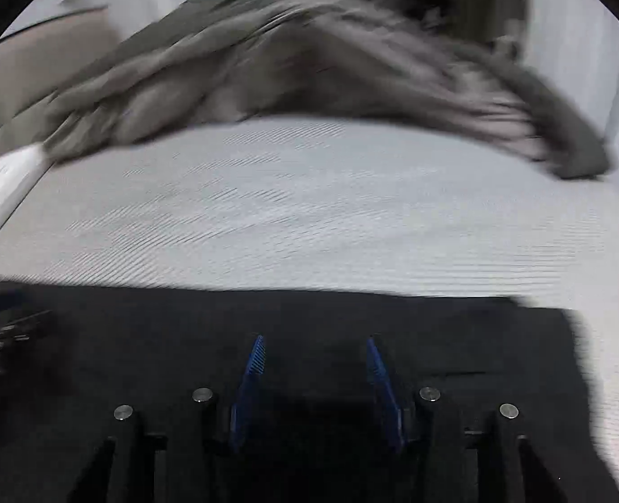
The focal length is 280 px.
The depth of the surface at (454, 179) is 14 inches.
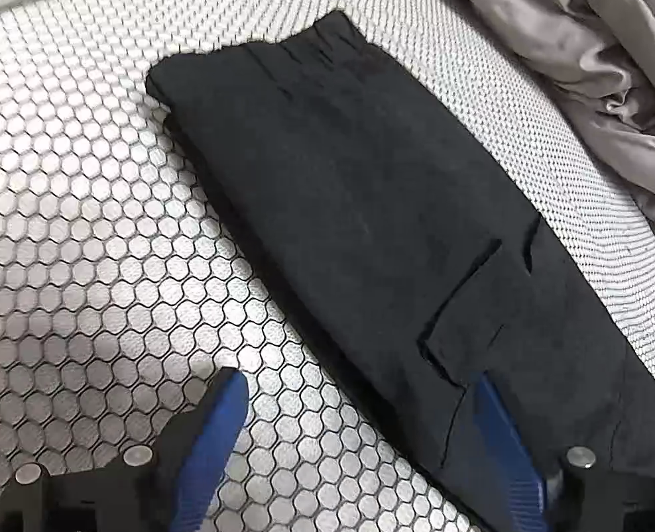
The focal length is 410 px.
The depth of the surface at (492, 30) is 19 inches.
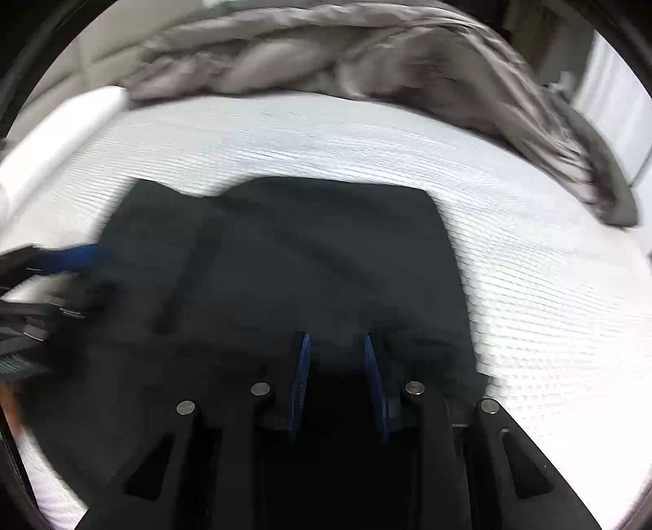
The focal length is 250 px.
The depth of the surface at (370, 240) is 7 inches.
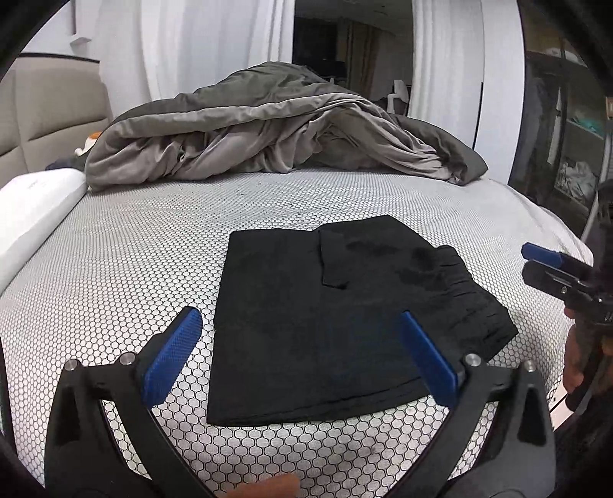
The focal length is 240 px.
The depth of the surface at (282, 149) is 27 inches.
